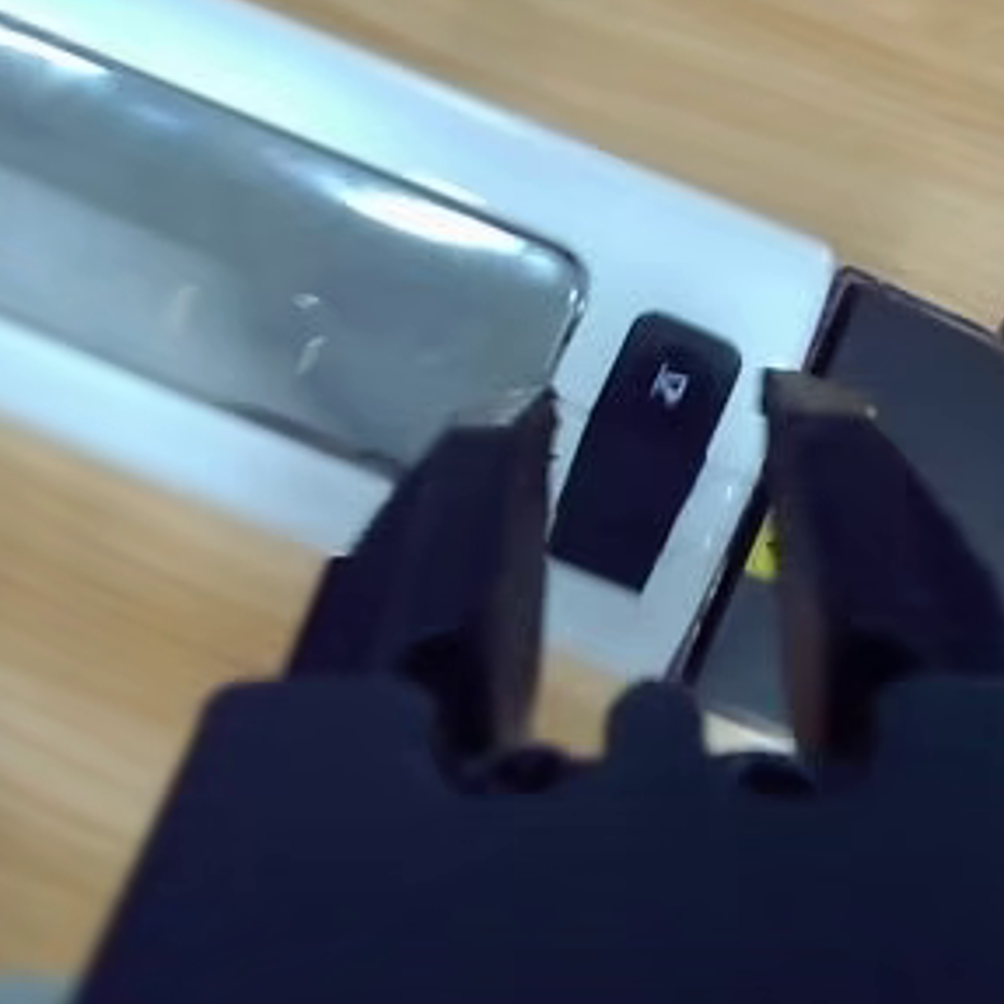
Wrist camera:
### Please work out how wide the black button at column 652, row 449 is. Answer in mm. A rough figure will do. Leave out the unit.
21

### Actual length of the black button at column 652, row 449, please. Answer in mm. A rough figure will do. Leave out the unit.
46

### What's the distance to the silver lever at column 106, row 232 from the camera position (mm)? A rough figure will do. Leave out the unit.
181

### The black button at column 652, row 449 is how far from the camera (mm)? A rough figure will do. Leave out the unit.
179

